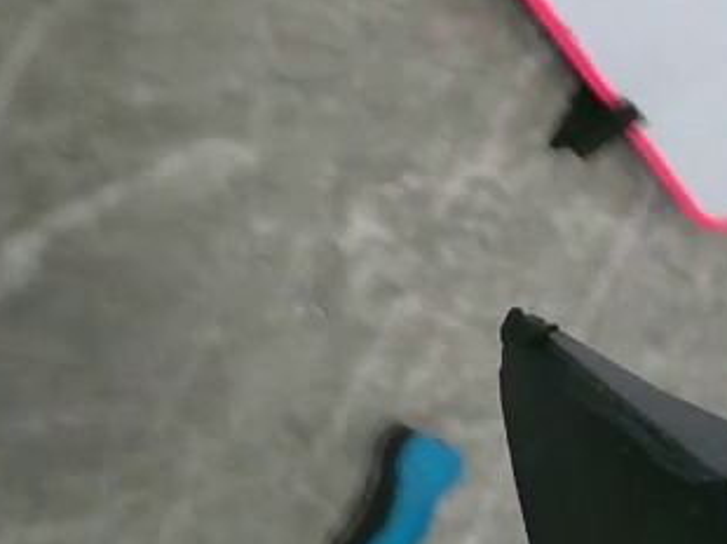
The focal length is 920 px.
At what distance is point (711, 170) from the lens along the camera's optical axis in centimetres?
43.8

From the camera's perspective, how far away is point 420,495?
38.8cm

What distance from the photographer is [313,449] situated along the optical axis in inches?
14.84

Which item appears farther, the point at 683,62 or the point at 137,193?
the point at 683,62

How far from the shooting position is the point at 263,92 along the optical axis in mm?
332

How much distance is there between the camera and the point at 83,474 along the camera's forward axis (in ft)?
1.045

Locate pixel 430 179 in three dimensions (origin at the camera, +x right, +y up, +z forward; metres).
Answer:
(0.027, 0.039, 0.386)

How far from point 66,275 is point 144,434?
6.8cm

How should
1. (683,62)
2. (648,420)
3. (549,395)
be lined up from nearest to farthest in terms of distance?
(648,420) < (549,395) < (683,62)

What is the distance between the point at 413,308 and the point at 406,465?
0.212 ft

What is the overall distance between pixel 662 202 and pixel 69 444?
316 mm

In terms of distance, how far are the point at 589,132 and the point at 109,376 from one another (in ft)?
0.756

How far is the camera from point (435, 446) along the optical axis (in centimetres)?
38.9

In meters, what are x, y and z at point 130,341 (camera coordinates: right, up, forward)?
(-0.083, -0.024, 0.319)

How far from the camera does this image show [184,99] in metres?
0.314

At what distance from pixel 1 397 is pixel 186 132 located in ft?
0.359

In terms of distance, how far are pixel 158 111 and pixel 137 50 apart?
22 mm

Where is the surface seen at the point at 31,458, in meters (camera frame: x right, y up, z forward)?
(-0.113, -0.064, 0.306)

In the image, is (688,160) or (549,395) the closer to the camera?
(549,395)

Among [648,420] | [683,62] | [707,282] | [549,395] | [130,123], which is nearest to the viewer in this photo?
[648,420]

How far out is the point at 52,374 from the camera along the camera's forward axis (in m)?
0.305

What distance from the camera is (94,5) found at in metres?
0.288
